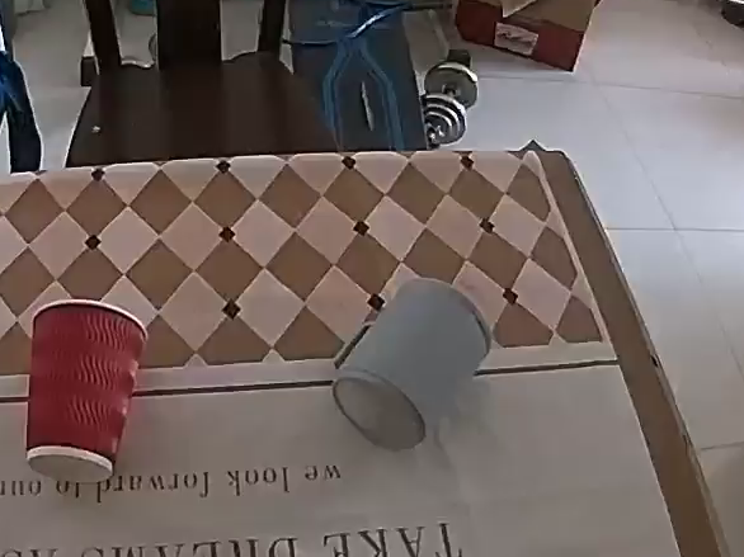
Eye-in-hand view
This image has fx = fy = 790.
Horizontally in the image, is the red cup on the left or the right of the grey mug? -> Left.
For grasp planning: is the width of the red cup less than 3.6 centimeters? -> Nope.
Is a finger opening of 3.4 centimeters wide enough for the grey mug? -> Nope.
